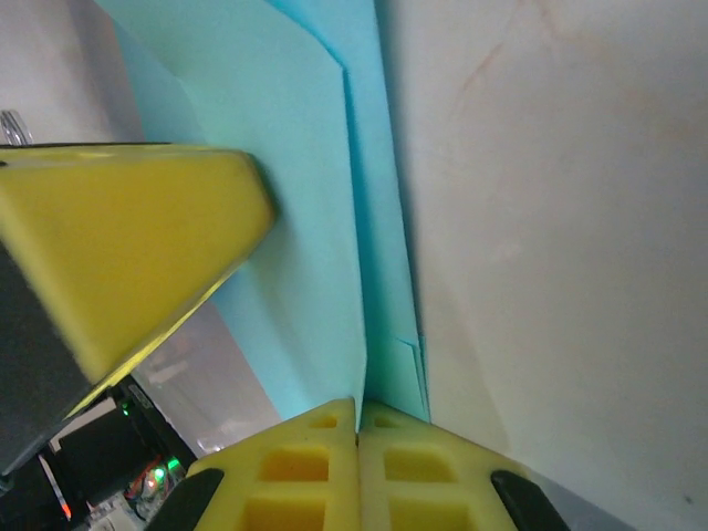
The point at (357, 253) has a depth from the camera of 73 mm.
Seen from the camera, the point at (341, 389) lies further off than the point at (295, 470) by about 23 mm.
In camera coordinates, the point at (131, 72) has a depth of 118 mm.
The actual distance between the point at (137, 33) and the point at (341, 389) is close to 94 mm.
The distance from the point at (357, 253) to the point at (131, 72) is 92 mm.
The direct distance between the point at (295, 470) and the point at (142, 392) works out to 351 mm.
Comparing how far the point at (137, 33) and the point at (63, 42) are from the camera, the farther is the point at (63, 42).
